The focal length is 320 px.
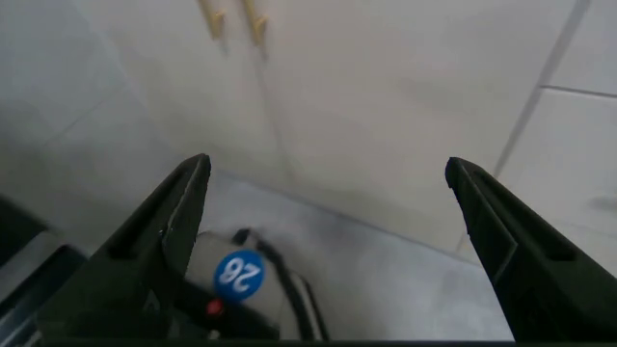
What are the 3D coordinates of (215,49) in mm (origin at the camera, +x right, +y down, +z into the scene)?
(-156, -208, 529)

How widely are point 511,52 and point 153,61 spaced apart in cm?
62.7

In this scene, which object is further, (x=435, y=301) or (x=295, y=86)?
(x=435, y=301)

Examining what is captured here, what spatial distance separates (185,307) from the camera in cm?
57.9

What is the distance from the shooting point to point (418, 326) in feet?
2.22

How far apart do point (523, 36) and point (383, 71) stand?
150 millimetres

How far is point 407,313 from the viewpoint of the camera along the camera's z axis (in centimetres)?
69.5

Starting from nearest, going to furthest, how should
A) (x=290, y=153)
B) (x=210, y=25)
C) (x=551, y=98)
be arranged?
1. (x=551, y=98)
2. (x=210, y=25)
3. (x=290, y=153)

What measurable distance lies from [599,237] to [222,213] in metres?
0.83

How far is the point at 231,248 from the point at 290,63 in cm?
37.4

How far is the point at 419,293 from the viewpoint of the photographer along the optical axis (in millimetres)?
710

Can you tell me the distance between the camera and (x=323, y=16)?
1.258 ft

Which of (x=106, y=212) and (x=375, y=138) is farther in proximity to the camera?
(x=106, y=212)

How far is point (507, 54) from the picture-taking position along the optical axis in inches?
12.49

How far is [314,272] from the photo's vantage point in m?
0.79

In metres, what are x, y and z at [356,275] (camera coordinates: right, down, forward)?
(0.116, 0.247, 0.765)

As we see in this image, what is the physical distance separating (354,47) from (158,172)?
0.75 metres

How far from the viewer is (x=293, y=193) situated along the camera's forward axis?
81.6 centimetres

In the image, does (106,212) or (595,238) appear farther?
(106,212)

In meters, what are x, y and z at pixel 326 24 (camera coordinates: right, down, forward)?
(0.022, -0.184, 0.389)

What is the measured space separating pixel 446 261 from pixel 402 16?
59.0cm

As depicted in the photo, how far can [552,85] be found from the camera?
1.047 ft

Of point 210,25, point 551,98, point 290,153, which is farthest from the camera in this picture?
point 290,153
